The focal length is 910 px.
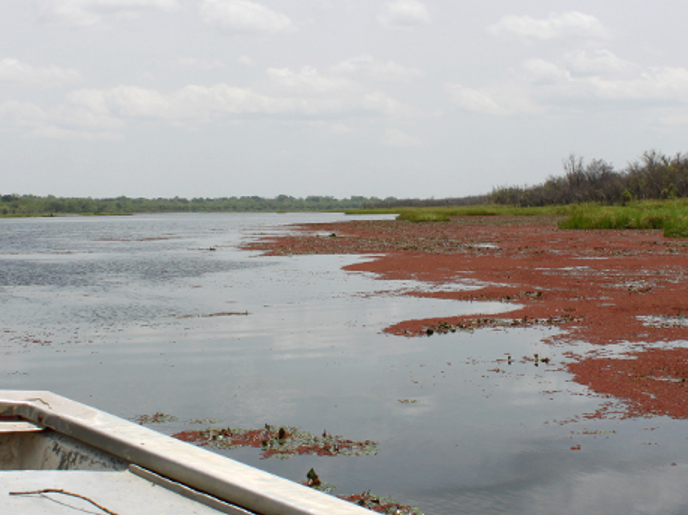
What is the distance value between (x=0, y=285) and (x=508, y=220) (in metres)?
40.8

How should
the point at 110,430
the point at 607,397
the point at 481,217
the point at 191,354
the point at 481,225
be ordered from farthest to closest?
the point at 481,217 > the point at 481,225 > the point at 191,354 > the point at 607,397 > the point at 110,430

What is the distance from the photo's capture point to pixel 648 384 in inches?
328

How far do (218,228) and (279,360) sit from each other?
189ft

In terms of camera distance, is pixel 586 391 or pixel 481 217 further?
pixel 481 217

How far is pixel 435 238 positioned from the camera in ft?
122

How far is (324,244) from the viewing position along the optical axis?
3600 cm

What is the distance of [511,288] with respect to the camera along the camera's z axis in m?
17.2

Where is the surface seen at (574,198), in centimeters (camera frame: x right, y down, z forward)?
(1841, -476, 7230)

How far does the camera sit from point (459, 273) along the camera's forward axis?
21.0m

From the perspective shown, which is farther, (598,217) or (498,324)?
(598,217)

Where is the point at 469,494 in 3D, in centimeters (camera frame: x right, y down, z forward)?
(74, 139, 542)

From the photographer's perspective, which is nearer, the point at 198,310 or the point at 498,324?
the point at 498,324

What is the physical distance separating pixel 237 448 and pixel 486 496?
192 cm

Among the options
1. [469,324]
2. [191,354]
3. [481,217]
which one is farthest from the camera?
[481,217]

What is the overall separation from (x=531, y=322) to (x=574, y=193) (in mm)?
62688

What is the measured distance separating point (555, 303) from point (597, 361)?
5197 millimetres

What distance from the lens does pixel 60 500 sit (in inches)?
139

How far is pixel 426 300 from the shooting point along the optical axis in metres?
15.7

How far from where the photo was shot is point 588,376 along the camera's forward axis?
8.79 meters

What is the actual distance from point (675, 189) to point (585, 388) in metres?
58.1

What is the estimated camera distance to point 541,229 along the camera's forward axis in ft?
142

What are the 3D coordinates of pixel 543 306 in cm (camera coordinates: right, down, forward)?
(313, 75, 1433)
